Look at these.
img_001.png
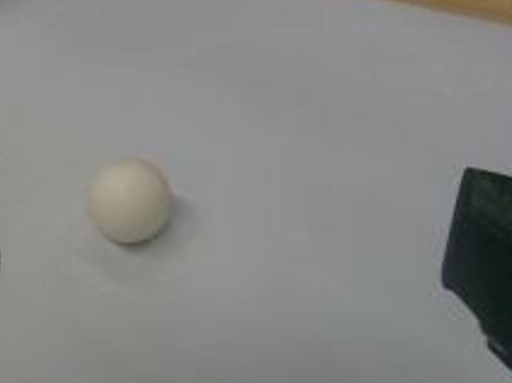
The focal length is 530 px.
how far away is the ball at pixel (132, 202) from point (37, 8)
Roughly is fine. ~286 millimetres
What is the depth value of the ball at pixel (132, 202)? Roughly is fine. ~227 millimetres
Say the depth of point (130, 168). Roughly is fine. ~233 millimetres
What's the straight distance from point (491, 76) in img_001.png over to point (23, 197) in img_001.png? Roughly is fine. ~292 millimetres
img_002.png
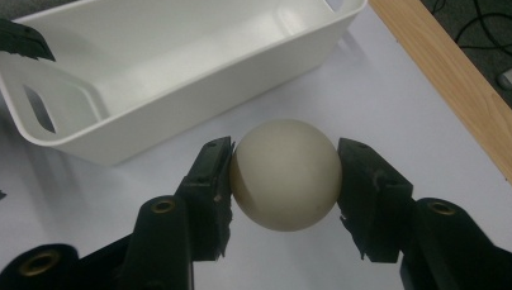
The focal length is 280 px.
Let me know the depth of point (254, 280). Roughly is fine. ~247 millimetres
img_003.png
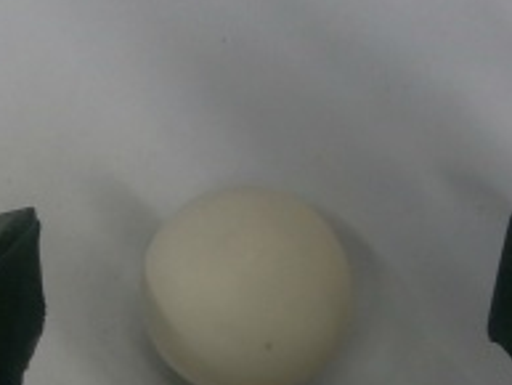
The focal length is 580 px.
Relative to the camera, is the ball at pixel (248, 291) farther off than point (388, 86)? No
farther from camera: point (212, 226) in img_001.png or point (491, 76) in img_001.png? Point (491, 76) in img_001.png
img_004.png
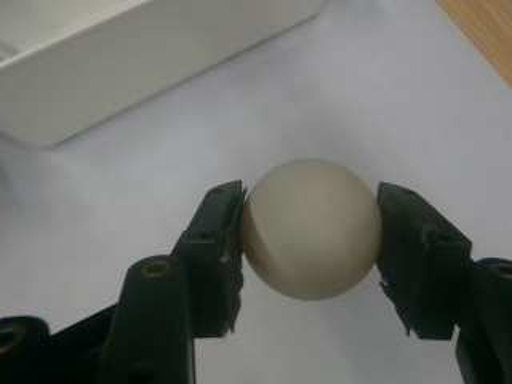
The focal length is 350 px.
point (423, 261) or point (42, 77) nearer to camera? Point (423, 261)
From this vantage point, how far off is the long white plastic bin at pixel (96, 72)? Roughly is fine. ~214 millimetres
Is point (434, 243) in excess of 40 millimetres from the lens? Yes
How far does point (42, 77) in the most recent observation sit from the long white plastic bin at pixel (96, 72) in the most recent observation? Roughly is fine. ~30 millimetres
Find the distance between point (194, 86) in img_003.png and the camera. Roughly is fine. ~141 millimetres
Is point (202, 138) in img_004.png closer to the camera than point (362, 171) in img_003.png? No
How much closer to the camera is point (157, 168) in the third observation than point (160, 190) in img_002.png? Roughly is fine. 122 millimetres
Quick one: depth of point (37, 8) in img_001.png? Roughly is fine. ~422 millimetres
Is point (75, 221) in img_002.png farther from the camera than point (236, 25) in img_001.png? No
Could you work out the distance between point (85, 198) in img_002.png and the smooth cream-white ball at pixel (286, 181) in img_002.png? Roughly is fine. ~235 millimetres
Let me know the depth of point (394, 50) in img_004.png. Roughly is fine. ~301 millimetres
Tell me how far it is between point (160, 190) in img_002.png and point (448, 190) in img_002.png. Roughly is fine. ~299 millimetres
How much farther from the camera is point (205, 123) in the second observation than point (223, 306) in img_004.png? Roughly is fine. 203 millimetres
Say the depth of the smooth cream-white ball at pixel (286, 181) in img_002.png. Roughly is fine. ~86 millimetres
